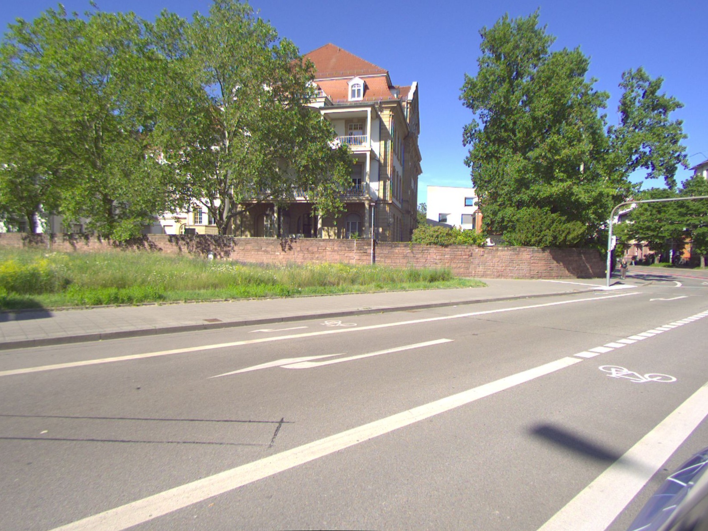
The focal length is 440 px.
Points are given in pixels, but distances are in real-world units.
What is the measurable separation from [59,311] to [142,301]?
197cm

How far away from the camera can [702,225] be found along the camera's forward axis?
74.1 metres

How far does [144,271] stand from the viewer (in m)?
14.1

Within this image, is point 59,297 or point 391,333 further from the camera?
point 59,297

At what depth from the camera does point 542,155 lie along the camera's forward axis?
33096 millimetres

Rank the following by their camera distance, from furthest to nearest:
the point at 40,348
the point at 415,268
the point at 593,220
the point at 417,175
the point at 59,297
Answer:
the point at 417,175 → the point at 593,220 → the point at 415,268 → the point at 59,297 → the point at 40,348

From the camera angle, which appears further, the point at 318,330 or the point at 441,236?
the point at 441,236

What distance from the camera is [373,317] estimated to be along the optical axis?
11.6m

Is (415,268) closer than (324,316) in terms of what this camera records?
No

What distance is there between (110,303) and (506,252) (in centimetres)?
2704

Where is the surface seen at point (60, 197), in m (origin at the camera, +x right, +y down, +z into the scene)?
(-23.97, -5.34, 34.53)

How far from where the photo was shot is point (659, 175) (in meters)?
30.8

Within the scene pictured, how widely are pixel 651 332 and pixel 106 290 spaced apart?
12.6m

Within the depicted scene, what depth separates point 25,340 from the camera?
7004 millimetres

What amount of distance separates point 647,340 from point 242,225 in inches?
1607

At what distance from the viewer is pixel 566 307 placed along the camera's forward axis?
1501 cm

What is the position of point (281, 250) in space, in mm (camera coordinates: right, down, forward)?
(-5173, -1058, 31002)

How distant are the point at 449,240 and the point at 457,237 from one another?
2.85 feet

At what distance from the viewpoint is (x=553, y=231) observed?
32060 mm

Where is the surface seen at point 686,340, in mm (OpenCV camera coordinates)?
(6475, 1410, 8991)

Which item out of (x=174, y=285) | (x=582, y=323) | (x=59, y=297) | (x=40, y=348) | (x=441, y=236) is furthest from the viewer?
(x=441, y=236)

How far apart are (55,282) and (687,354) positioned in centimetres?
1390

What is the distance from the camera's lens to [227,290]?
44.2 ft
